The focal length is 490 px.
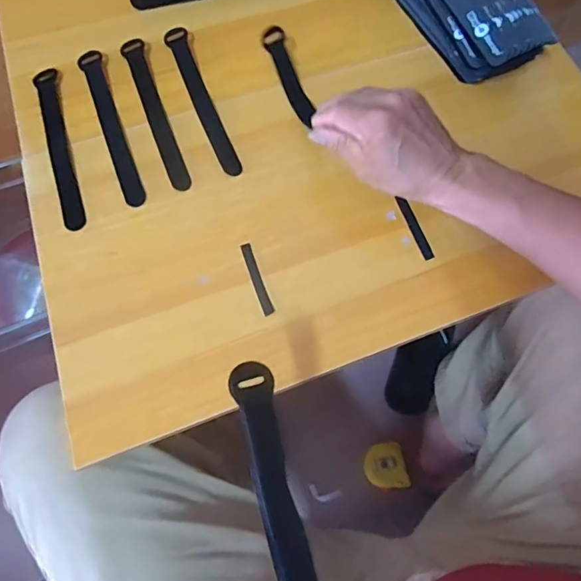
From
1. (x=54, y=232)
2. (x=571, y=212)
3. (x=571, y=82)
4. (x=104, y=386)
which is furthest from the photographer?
(x=571, y=82)

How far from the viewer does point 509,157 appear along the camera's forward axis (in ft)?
1.95

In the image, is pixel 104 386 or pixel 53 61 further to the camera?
pixel 53 61

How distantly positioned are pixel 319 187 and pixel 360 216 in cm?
5.0

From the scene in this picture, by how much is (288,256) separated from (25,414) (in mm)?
262

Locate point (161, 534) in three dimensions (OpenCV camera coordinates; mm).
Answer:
(-100, 188, 412)

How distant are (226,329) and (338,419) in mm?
496

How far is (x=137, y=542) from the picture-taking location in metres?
0.41

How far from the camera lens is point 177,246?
0.45 m

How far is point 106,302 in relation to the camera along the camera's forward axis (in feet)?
1.42

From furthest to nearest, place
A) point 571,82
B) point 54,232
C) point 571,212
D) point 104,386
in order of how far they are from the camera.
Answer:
1. point 571,82
2. point 54,232
3. point 104,386
4. point 571,212

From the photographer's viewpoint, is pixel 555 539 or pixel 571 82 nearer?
pixel 555 539

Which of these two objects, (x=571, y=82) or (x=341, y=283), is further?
(x=571, y=82)

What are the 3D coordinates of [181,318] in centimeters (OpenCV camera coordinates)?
(-9.3, 2.3, 43.2)

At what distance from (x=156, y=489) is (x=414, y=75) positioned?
0.55 metres

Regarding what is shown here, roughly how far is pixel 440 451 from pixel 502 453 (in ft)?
0.93

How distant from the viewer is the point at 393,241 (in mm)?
454

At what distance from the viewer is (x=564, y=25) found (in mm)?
1130

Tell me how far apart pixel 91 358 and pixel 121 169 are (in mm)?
185

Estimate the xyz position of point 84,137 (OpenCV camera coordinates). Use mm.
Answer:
(-208, -156, 495)

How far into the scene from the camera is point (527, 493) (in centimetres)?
46.9

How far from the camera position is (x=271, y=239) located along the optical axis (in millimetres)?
457

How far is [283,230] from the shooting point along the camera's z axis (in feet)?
1.51
